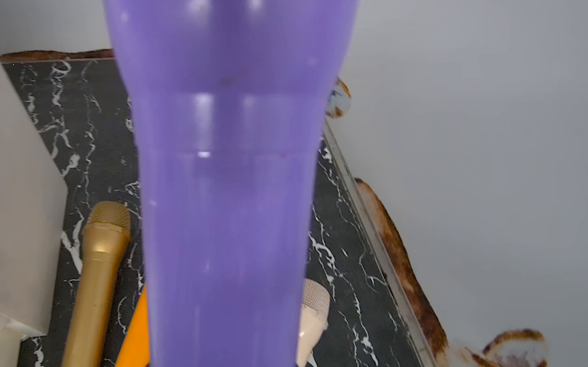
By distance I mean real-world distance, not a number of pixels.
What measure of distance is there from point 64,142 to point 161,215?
1.369 feet

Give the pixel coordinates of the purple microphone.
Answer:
[226, 204]

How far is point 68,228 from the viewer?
1.022ft

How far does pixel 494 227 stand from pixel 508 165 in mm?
58

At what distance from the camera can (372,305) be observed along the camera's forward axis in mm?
381

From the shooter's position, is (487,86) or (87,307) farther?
(487,86)

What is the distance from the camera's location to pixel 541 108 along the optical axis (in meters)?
0.330

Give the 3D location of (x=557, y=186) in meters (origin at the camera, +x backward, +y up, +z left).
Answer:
(-0.324, -0.004, -0.215)

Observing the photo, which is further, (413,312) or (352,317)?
(413,312)

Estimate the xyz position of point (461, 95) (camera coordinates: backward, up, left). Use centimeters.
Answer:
(-38.6, 8.6, -16.8)

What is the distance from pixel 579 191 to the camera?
314mm

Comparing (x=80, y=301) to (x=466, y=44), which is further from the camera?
(x=466, y=44)

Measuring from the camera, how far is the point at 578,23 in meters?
0.309

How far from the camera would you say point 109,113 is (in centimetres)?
40.6

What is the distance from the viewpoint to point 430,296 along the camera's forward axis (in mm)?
425

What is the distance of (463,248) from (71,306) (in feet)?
1.382

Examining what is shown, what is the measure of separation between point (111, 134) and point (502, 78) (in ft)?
1.443

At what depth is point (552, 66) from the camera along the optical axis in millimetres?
323
